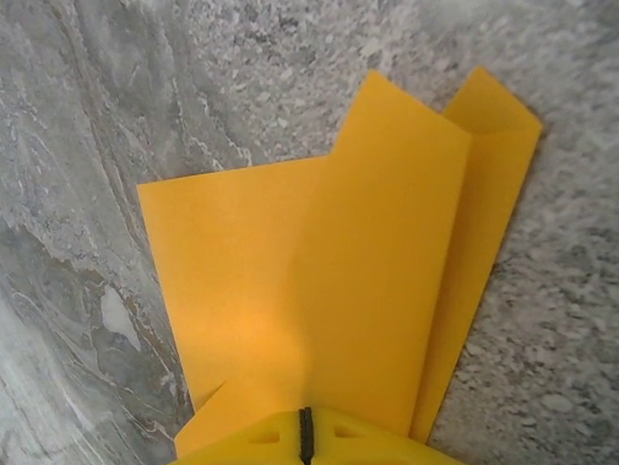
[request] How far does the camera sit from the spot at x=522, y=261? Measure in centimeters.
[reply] 5.9 cm from the camera.
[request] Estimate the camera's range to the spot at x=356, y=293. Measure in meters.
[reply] Estimated at 0.076 m.
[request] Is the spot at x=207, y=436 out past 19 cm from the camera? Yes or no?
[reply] no
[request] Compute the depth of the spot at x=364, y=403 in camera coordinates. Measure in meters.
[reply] Around 0.081 m.
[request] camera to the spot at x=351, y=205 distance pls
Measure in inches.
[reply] The spot at x=351, y=205 sits about 2.9 in away.
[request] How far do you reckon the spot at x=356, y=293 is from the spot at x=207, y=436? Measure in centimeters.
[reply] approx 5.8 cm
